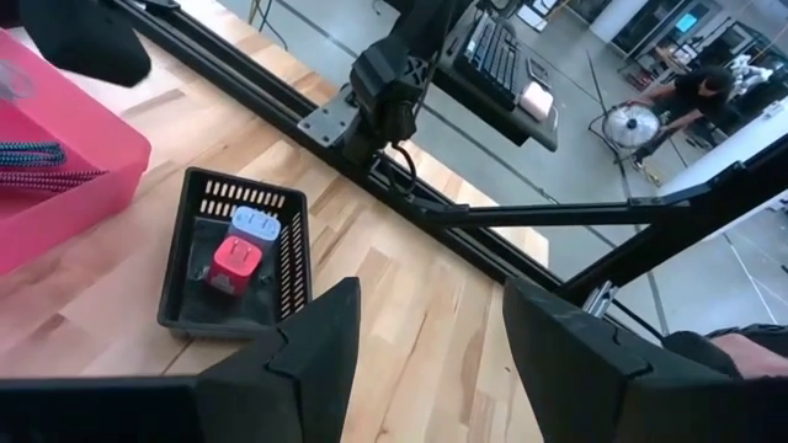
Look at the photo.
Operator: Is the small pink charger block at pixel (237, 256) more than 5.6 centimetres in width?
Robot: No.
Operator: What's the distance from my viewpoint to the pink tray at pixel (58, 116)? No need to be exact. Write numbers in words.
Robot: Thirty-five centimetres.
